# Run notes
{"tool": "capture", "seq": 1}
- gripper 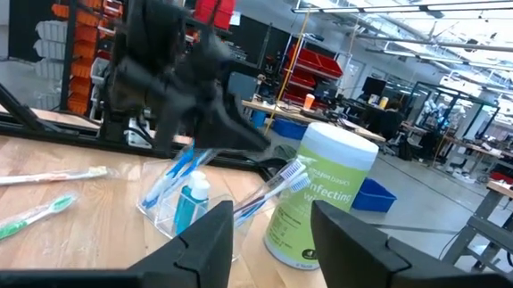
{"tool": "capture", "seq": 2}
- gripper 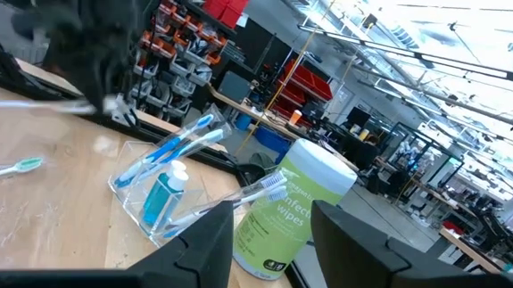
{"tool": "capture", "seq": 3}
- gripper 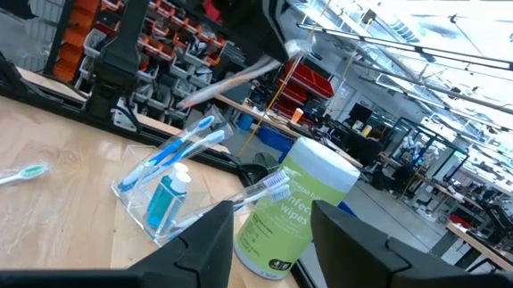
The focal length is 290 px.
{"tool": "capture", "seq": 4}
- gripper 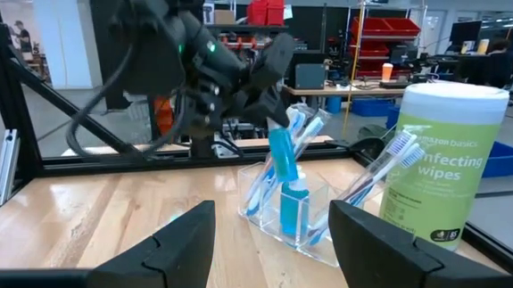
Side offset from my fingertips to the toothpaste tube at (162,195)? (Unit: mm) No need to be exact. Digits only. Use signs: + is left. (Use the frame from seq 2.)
124
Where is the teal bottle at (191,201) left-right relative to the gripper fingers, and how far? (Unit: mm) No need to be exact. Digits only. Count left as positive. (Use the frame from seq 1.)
84
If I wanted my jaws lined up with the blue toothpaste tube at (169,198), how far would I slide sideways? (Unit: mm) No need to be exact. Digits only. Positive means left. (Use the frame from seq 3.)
115
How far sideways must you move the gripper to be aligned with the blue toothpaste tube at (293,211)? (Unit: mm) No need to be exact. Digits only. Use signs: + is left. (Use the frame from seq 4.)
-56
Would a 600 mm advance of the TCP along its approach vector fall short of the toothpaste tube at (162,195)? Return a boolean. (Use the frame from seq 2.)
False
